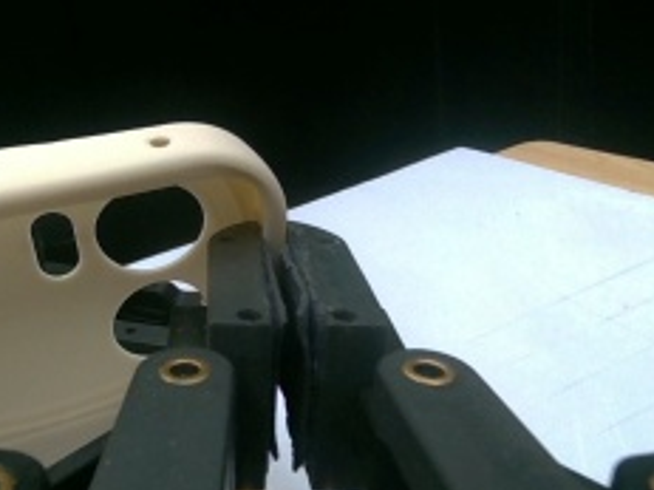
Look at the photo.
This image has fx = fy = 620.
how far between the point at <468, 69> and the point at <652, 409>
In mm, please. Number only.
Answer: 1331
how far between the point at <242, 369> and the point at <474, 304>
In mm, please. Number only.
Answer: 343
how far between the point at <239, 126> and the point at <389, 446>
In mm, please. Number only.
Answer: 1224
